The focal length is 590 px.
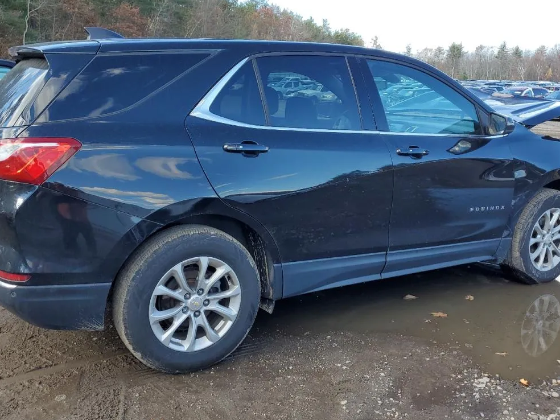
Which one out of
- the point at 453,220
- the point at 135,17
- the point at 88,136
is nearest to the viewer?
the point at 88,136

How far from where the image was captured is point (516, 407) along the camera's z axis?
309cm

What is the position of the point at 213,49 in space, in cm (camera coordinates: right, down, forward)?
(-39, -93, 337)

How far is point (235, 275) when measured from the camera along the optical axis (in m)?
3.31

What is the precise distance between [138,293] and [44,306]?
0.45m

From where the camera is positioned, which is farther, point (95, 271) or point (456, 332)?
point (456, 332)

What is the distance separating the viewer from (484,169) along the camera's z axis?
14.2ft

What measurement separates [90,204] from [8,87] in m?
0.98

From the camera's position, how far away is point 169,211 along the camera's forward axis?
306cm

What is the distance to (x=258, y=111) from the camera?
11.2ft

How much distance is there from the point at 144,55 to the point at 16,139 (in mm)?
827

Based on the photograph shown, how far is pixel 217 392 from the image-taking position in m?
3.15

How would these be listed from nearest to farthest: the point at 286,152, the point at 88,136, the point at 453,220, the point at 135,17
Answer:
the point at 88,136 → the point at 286,152 → the point at 453,220 → the point at 135,17

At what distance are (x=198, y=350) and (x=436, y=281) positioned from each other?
249 centimetres

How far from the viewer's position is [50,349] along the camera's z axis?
11.7 feet

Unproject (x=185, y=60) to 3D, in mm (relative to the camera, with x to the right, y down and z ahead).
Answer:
(-534, -842, 3272)

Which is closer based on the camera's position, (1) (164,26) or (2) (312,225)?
(2) (312,225)

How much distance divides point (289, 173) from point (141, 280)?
1.04m

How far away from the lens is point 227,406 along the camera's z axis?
3.03 metres

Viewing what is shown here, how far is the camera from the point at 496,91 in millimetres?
42530

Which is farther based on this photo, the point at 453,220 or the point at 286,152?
the point at 453,220

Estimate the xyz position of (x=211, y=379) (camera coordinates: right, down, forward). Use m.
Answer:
(-0.38, 0.94, 3.29)

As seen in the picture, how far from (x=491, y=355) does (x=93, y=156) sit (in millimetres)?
2629
